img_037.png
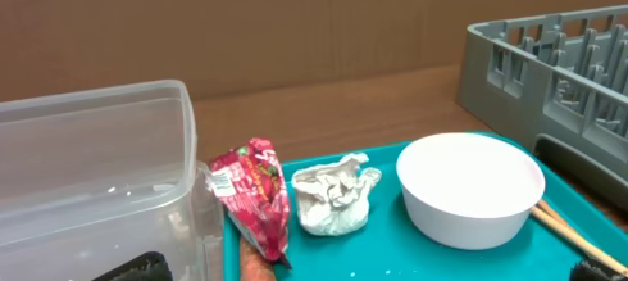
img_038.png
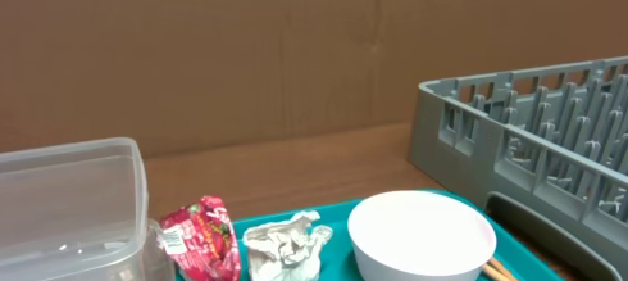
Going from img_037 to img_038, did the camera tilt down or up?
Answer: up
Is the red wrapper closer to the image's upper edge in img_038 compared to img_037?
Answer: no
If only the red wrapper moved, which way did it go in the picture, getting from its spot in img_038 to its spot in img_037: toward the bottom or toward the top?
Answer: toward the top
